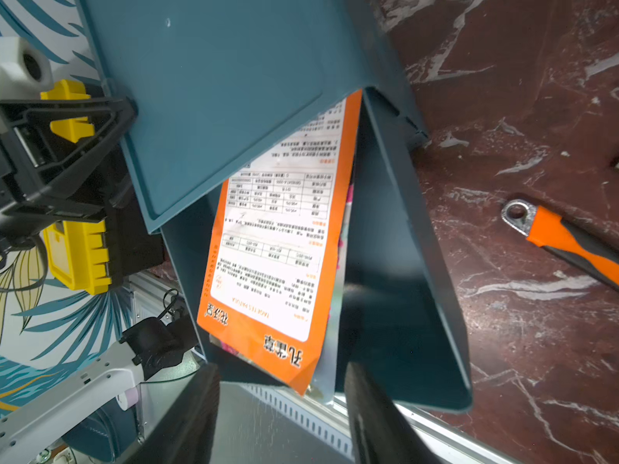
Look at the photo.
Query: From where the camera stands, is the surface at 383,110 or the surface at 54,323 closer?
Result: surface at 383,110
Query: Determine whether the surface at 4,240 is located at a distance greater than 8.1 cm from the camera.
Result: Yes
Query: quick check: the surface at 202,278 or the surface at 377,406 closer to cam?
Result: surface at 377,406
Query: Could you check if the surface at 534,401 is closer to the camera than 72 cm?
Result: Yes
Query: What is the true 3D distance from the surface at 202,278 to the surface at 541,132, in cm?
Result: 32.6
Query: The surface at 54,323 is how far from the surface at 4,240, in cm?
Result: 55.7
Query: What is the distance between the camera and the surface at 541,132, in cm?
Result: 25.6
